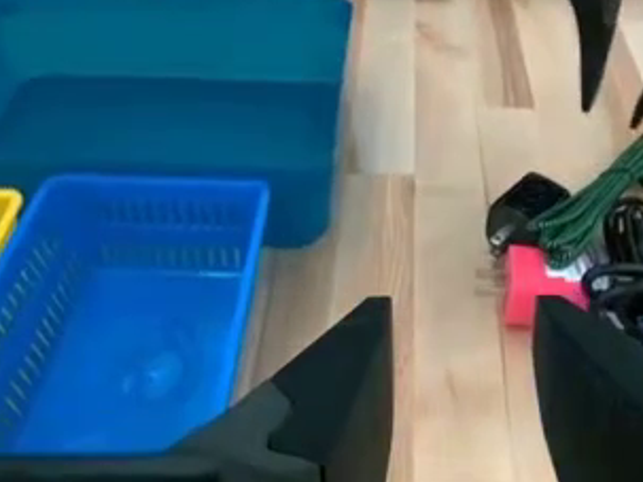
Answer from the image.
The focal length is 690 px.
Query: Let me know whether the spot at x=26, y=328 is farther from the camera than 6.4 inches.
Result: Yep.
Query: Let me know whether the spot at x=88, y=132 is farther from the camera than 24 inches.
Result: Nope.
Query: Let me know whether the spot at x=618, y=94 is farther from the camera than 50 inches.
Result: Nope.
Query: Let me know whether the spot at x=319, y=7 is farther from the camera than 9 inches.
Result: Yep.
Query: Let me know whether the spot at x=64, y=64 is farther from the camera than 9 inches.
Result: Yep.
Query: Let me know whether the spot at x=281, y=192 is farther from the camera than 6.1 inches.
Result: Yep.
